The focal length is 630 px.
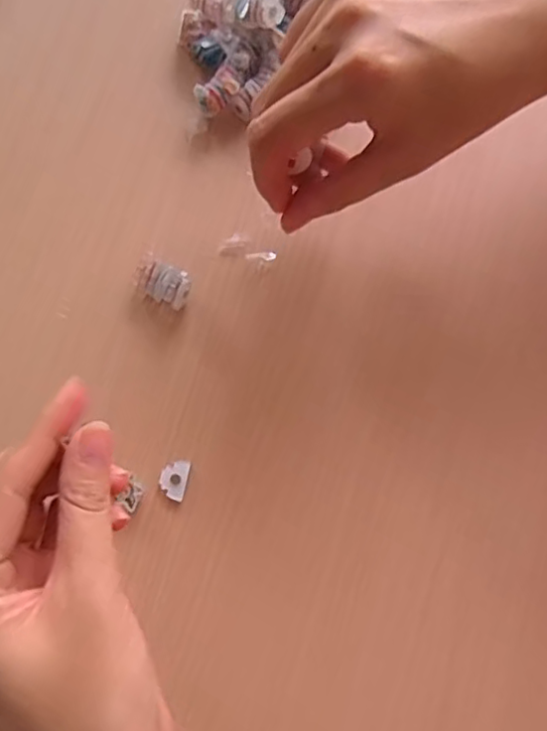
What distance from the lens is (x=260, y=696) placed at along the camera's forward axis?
0.874 feet

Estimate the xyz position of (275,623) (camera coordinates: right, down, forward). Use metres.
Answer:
(0.000, 0.113, 0.279)

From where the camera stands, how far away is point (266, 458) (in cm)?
29.3

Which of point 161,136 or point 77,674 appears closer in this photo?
point 77,674

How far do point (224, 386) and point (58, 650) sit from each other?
13.8cm

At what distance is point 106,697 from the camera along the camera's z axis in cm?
18.5

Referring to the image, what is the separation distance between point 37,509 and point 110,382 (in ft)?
0.249

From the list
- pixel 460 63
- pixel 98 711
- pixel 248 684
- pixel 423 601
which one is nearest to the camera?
pixel 98 711

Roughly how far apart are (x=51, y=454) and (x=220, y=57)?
0.750 feet

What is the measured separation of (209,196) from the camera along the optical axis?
0.313 metres

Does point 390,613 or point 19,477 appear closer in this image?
point 19,477

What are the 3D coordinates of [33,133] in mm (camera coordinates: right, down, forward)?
(-129, -124, 321)

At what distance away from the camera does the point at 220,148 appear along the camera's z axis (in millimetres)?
318

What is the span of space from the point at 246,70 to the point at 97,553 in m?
0.242

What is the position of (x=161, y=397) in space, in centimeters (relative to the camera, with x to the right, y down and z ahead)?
(-5.3, 1.5, 29.1)

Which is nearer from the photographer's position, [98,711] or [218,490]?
[98,711]

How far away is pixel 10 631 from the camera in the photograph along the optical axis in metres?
0.186

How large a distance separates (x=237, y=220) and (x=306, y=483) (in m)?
0.131

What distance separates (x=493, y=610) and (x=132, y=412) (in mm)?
186

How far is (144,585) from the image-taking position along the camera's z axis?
0.266 metres

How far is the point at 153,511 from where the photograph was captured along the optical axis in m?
0.277

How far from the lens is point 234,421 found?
0.292m

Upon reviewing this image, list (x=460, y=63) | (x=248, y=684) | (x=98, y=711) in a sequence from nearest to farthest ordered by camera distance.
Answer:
(x=98, y=711) < (x=460, y=63) < (x=248, y=684)
